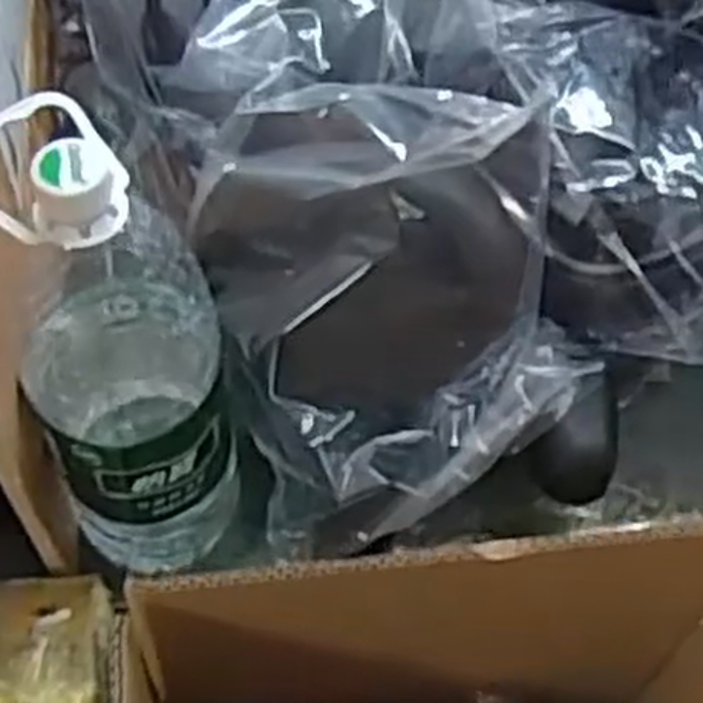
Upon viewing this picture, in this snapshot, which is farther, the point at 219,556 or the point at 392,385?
the point at 219,556

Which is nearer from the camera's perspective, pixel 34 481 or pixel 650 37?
pixel 34 481

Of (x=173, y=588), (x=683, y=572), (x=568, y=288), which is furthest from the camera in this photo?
(x=568, y=288)

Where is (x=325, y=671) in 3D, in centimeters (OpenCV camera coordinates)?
(-1.4, 17.3, 61.4)

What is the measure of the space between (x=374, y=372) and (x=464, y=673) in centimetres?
17.8

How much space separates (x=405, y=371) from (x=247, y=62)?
0.203 meters

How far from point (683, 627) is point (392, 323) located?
224 millimetres

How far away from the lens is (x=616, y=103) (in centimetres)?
63.1

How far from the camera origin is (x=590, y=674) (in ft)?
2.196

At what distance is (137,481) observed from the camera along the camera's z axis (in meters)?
0.597

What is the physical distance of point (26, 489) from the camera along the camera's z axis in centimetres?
59.0

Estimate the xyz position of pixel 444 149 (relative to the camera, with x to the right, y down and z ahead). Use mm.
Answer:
(47, -101, 574)

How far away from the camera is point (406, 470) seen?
0.622 m

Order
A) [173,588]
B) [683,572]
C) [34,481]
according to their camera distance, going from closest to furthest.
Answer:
[173,588]
[683,572]
[34,481]

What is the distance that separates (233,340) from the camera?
619 mm

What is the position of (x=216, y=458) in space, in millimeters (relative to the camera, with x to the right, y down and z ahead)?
(-75, 59, 632)

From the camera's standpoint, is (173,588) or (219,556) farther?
(219,556)

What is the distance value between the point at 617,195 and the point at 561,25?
100 millimetres

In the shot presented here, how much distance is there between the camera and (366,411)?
0.622m

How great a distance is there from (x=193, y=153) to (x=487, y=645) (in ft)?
1.166

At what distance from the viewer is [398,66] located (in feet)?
2.297

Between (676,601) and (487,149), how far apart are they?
0.807 feet

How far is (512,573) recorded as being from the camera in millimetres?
517
